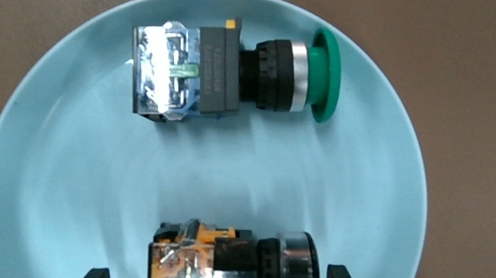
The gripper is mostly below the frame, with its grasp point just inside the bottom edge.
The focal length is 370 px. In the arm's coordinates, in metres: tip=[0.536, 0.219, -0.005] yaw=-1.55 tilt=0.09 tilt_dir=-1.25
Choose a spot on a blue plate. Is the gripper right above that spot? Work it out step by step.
Blue plate: at (83, 177)
Going straight down, the gripper lands at: (220, 274)
Offset right in the picture ≈ -0.060 m
Offset up in the picture ≈ 0.045 m
Picture right, in the arm's axes = (cos(yaw), sin(yaw)) = (cos(-1.55), sin(-1.55)) = (0.021, -1.000)
Picture up, in the arm's axes = (-sin(yaw), cos(yaw)) = (1.000, 0.021)
Move = offset right × picture right + offset up × picture up = -0.060 × (0.021, -1.000) + 0.045 × (1.000, 0.021) = (0.044, 0.061) m
Target = tip + move = (0.536, 0.219) + (0.044, 0.061) = (0.580, 0.280) m
Length of the move = √(0.044² + 0.061²) = 0.075 m
Lined up (within 0.02 m)? 0.075 ≥ 0.02, so no
